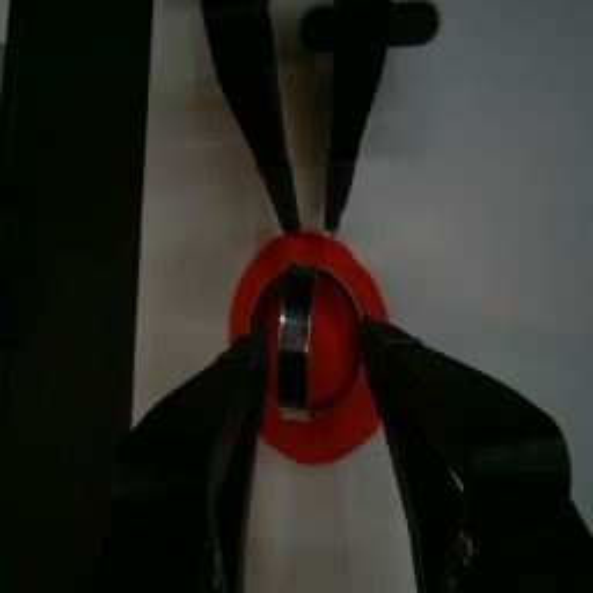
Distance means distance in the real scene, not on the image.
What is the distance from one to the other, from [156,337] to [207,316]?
3.3 cm

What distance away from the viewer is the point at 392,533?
192 mm

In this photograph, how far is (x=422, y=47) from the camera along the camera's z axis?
0.690ft

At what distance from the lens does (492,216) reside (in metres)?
0.199

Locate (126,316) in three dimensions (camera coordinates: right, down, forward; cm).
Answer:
(-10.4, 0.9, 22.0)

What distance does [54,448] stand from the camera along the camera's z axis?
220 mm

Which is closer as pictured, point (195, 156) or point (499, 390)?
point (499, 390)

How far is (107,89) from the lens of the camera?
0.233m

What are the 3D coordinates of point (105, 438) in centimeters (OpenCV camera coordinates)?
(-11.5, 6.4, 21.6)

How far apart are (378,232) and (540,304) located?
90 mm

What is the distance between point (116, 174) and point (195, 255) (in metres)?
0.067

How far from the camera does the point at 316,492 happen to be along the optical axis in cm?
19.9

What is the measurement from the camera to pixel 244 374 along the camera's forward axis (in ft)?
0.337

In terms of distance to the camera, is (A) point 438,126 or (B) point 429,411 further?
(A) point 438,126

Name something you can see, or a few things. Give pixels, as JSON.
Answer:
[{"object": "cutter", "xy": [304, 330]}]

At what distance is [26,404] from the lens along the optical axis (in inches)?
8.82

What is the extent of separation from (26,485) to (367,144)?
0.843ft
